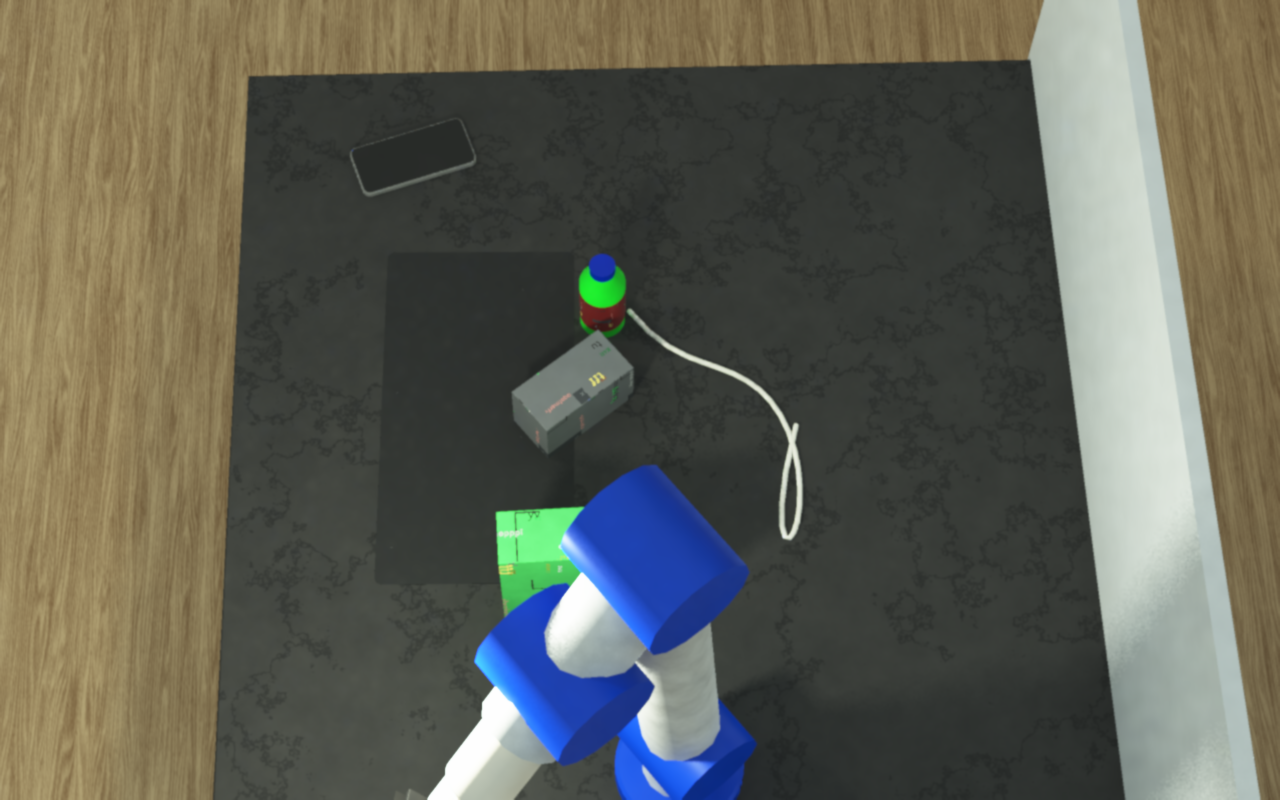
The distance separating the box at column 573, row 393 and pixel column 714, row 513 is roughly 21 centimetres.
From where the picture was taken, the phone at column 413, row 157 is about 286 centimetres away.
The bottle at column 602, row 296 appears at a camera distance of 268 centimetres.
The 3D distance between the phone at column 413, row 157 and pixel column 1076, row 519 comes to 91 centimetres.
The box at column 573, row 393 sits 265 centimetres from the camera.
Between pixel column 316, row 577 and pixel column 692, row 722, the object deeper in the scene is pixel column 316, row 577.
Looking through the camera, pixel column 605, row 328 is about 274 centimetres away.
Pixel column 1076, row 519 appears at a camera distance of 267 centimetres.
